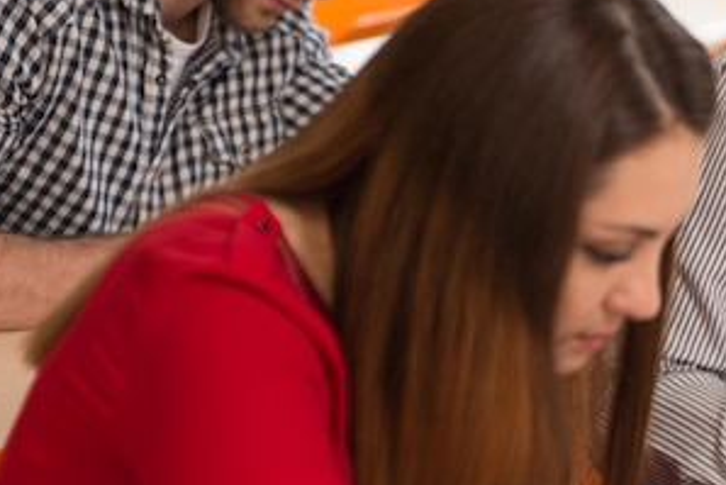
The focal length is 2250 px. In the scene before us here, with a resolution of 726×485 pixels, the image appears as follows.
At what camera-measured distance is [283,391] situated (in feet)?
4.60

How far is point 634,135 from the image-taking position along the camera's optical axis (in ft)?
4.65

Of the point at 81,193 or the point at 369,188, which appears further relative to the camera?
the point at 81,193

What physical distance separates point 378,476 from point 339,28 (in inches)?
115

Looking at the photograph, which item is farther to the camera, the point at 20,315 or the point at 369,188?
the point at 20,315

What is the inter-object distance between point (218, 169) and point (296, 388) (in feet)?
4.77

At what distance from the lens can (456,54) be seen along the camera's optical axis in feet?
4.61

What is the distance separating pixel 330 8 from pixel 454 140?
3019mm

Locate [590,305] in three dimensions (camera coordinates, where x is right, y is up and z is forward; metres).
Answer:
(0.15, -0.04, 1.47)

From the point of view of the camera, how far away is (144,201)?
280 centimetres

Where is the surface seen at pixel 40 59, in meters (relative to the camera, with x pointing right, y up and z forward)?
(-0.38, 0.22, 2.66)

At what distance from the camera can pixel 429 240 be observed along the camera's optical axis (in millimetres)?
1421

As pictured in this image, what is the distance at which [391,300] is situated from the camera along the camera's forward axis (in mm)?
1454

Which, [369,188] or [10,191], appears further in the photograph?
[10,191]

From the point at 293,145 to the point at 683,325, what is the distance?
62 centimetres

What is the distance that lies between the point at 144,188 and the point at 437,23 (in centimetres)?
141

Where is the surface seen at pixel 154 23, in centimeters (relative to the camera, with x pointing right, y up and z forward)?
(-26, 27, 274)

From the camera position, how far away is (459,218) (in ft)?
4.63

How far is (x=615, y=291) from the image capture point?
1.47m

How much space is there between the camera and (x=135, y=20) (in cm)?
274

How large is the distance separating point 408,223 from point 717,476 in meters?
0.63
